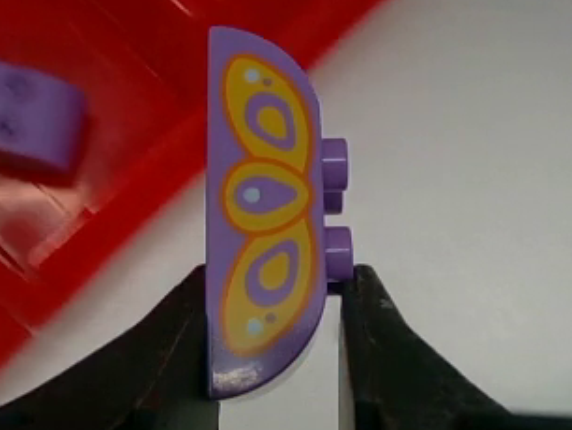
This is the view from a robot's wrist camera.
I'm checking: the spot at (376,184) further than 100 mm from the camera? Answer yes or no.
Yes.
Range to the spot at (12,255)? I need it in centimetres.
About 29.6 cm.
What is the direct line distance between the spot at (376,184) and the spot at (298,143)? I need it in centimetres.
About 21.8 cm.
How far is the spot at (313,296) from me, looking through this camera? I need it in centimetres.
About 11.8 cm.
